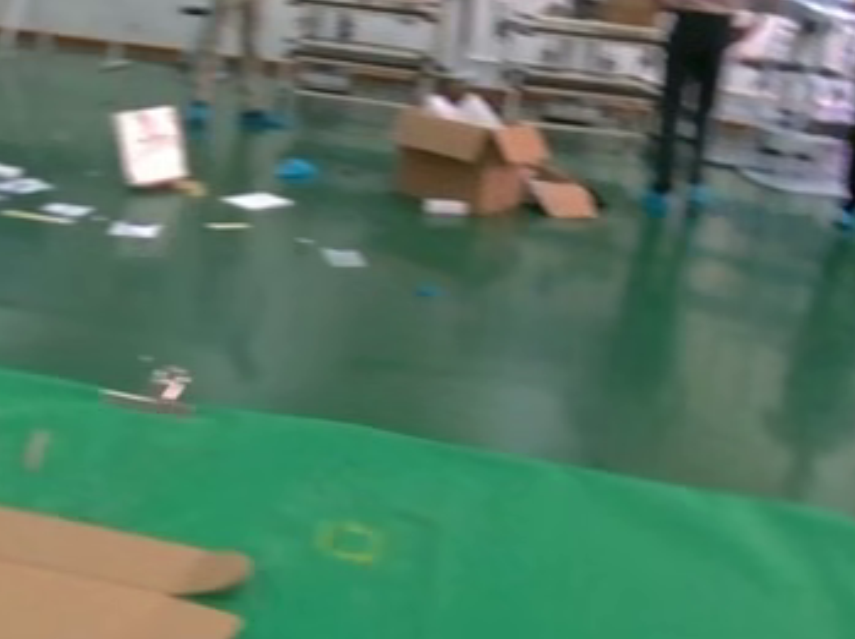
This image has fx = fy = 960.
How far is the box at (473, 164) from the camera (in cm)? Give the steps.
Actual size ~ 60.2 cm
Edges: (398, 153), (526, 173)
Size in pixels = sqrt((526 - 398)**2 + (173 - 153)**2) = 130 px
Distance = focal length * actual size / size in pixels = 960 * 60.2 / 130 = 444.6 cm
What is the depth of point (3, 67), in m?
6.327
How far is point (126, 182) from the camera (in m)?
4.387
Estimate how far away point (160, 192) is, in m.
4.369
